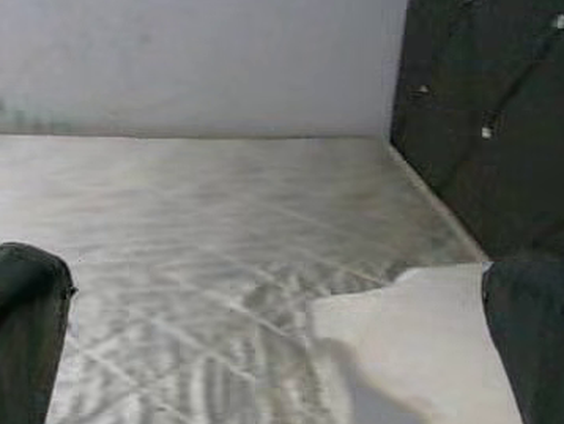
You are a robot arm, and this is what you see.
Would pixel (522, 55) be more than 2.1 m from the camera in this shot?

nope

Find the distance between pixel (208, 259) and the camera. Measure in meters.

approx. 0.920 m

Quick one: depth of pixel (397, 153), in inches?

approx. 52.6 in

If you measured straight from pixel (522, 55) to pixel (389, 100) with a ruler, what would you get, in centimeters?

approx. 49.8 cm

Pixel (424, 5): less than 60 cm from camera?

nope

